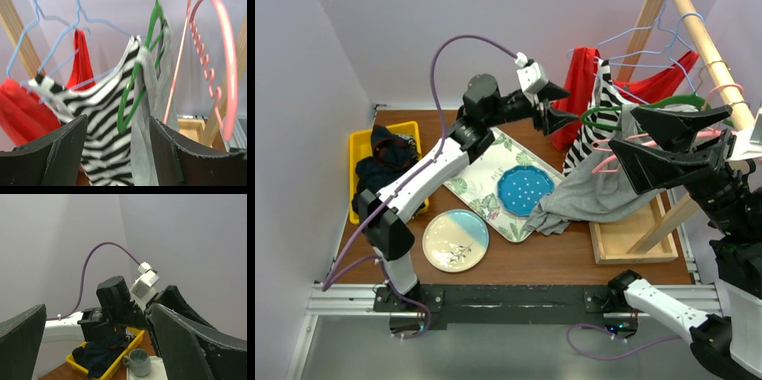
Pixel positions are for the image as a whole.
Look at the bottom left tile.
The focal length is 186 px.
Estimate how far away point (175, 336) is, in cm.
10.3
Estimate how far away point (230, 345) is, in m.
0.063
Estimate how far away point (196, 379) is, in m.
0.081
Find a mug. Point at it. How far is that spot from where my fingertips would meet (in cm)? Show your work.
Where the fingertips would meet: pixel (98, 307), depth ~ 14.9 cm
Mug: pixel (139, 362), depth ~ 75.4 cm
Ahead = object depth - fingertip depth = 75.4 - 14.9 = 60.5 cm
Right of the fingertips ~ 16.2 cm
Down from the fingertips ~ 29.9 cm
Straight-line distance = sqrt(ahead**2 + right**2 + down**2) = sqrt(60.5**2 + 16.2**2 + 29.9**2) = 69.4 cm
